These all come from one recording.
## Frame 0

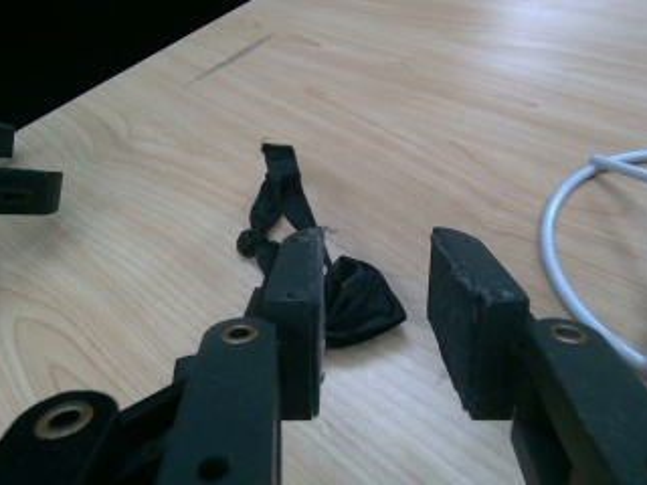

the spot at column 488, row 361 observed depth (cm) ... 7.6
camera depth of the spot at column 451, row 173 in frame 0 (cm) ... 23.8
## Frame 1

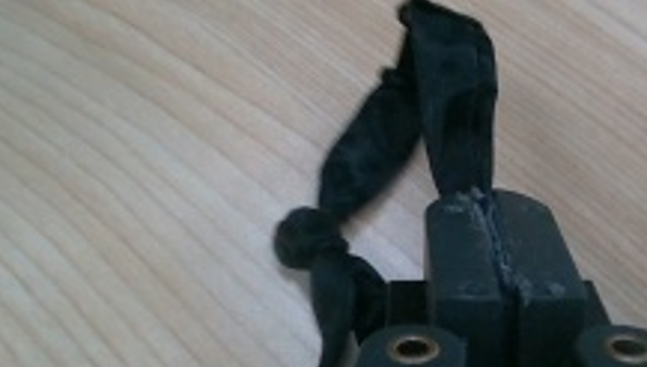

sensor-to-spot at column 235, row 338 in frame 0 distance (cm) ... 7.3
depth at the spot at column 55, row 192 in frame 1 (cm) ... 16.3
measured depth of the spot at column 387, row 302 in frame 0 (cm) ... 18.0
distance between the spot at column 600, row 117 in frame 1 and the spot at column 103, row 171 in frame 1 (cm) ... 12.2
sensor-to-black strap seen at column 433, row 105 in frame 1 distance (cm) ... 11.5
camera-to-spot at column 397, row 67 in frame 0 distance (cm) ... 31.4
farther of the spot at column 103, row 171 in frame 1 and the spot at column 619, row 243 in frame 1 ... spot at column 103, row 171 in frame 1
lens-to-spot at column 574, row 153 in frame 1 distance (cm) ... 14.9
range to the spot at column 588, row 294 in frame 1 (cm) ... 8.6
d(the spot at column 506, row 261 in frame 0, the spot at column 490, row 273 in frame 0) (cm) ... 12.7
